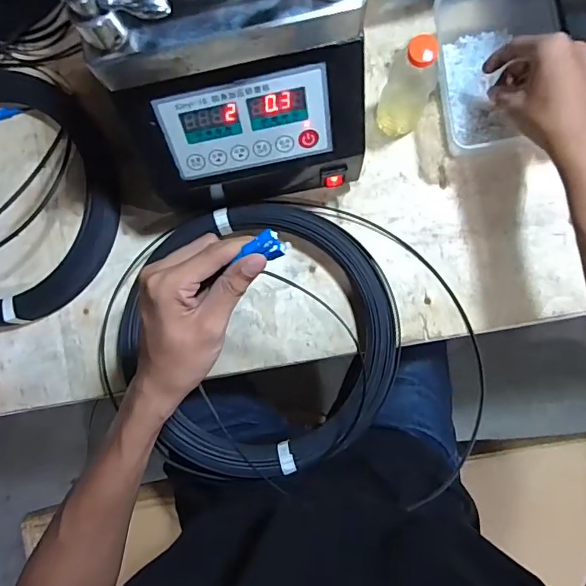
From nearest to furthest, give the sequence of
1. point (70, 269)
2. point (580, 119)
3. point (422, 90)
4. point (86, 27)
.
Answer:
1. point (86, 27)
2. point (580, 119)
3. point (422, 90)
4. point (70, 269)

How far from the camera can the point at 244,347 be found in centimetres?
57.1

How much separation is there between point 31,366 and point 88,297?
0.116 meters

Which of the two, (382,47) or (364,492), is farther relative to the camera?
(382,47)

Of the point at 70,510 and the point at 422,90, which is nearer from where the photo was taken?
the point at 70,510

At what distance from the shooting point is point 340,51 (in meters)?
0.403

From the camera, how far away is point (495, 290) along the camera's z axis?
56.4 centimetres

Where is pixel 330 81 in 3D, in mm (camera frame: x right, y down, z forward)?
(32, -183, 421)

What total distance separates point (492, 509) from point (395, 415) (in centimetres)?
21.9

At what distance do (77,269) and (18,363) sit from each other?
0.150m

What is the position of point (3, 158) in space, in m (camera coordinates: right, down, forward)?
(-0.385, -0.178, 0.613)

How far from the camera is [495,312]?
22.06 inches

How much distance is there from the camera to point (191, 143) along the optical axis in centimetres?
44.7

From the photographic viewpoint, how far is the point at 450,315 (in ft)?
1.836

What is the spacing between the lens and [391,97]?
52.4 centimetres

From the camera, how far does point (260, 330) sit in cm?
57.2

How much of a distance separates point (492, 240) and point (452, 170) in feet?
0.312

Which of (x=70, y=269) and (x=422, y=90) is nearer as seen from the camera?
(x=422, y=90)

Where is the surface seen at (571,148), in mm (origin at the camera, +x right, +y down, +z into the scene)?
(236, -122, 419)

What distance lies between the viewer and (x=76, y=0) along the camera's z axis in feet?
1.046

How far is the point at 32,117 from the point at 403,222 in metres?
0.498

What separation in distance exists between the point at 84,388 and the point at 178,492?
0.628 feet

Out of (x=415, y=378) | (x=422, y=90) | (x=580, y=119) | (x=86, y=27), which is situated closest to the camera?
(x=86, y=27)
